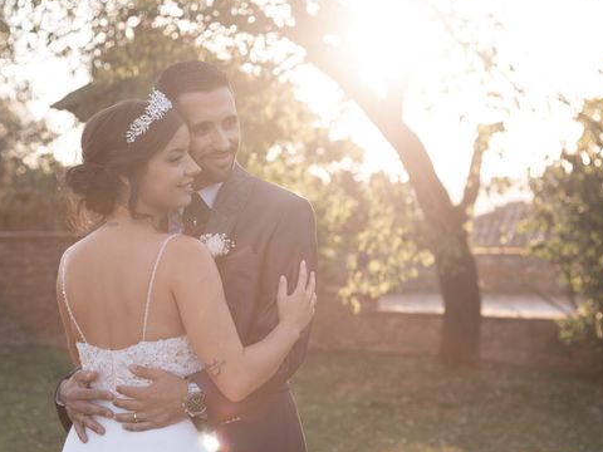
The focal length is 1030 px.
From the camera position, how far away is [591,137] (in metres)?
14.5

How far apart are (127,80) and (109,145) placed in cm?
1138

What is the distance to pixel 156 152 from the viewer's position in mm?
3217

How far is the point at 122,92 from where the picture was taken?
14257mm

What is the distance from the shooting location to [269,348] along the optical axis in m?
3.26

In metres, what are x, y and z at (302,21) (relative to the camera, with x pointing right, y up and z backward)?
(0.01, 2.80, -14.17)

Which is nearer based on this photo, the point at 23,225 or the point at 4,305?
the point at 4,305

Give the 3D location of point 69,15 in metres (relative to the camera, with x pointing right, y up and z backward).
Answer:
(-2.93, 2.66, -13.05)

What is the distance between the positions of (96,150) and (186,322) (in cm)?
62

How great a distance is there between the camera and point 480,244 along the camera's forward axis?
3764 cm

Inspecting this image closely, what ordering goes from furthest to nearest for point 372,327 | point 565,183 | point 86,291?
point 372,327
point 565,183
point 86,291

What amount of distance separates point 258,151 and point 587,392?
6.10m

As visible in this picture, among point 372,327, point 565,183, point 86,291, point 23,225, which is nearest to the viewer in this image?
point 86,291

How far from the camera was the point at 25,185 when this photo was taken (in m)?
24.0

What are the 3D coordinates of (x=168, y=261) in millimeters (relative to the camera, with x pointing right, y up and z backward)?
(-400, -108, -3101)

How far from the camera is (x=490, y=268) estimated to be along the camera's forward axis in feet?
102

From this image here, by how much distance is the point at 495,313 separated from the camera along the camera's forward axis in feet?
59.5

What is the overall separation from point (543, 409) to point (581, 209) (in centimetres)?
312

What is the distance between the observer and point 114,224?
10.7 ft

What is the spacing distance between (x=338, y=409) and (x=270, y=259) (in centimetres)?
1101

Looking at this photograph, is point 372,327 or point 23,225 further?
point 23,225

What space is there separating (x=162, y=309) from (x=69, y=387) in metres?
0.53

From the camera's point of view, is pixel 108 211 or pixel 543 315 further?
pixel 543 315
